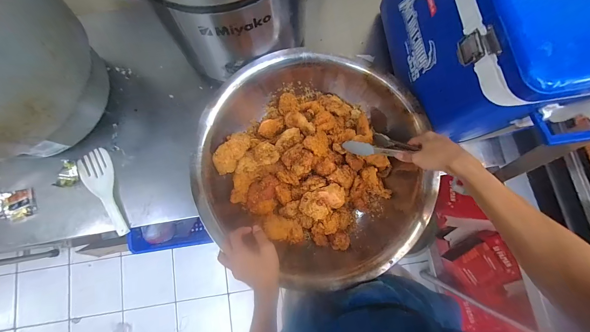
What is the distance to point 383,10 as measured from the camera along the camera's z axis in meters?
0.753

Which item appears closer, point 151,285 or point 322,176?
point 322,176

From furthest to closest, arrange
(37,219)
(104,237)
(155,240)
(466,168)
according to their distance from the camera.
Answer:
(104,237) → (155,240) → (37,219) → (466,168)

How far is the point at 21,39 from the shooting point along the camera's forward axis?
44.3cm

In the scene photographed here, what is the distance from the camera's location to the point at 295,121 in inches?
26.02

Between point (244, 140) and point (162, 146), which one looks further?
point (162, 146)

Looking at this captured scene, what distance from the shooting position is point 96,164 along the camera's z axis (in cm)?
71.1

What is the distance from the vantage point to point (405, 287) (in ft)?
1.636

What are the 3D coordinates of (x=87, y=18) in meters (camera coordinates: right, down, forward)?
(-0.721, -0.511, 0.859)

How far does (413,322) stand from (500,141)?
0.639 metres

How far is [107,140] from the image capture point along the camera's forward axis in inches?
28.48

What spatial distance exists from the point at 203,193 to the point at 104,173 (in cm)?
36.9

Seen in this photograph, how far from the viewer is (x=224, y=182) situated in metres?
0.632

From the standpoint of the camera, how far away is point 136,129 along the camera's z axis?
2.474ft

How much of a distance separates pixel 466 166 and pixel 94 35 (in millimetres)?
1195

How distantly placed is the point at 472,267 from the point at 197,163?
1238 millimetres

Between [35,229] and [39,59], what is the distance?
19.16 inches

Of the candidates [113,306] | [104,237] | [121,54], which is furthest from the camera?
[113,306]

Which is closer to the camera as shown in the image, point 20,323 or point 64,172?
point 64,172

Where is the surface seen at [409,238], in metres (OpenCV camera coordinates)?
(0.251, 0.159, 0.543)

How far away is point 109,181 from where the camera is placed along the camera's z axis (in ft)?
2.320

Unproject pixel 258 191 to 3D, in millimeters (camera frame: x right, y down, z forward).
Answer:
(-92, 63, 622)

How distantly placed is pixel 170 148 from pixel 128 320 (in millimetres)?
1356
